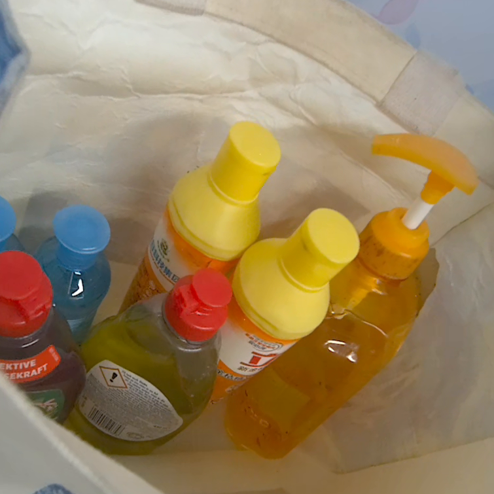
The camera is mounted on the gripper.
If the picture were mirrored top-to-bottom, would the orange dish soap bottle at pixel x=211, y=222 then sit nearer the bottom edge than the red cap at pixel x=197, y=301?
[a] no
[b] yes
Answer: b
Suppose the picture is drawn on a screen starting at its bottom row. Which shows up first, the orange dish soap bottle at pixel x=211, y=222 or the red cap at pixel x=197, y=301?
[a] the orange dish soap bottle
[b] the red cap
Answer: b
